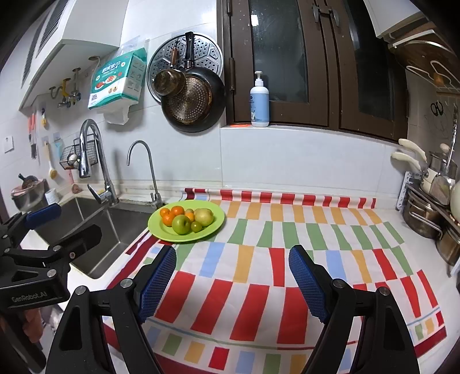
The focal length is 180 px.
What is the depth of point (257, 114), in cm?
50.5
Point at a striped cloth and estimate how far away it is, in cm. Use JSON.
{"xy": [232, 311], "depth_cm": 24.8}
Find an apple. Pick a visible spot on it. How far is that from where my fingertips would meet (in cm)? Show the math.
Where the fingertips would meet: at (234, 246), depth ≈ 12.9 cm
Apple: at (181, 225), depth ≈ 41.6 cm
Forward = object depth − fingertip depth = 41.6 − 12.9 = 28.7 cm
Right of the fingertips ≈ -12.6 cm
Down from the fingertips ≈ 3.0 cm
Straight-line distance = √(forward² + right² + down²) = √(28.7² + (-12.6)² + 3.0²) = 31.5 cm
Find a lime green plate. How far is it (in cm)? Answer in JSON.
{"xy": [165, 233], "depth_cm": 42.8}
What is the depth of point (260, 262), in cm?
35.2
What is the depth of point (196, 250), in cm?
38.7
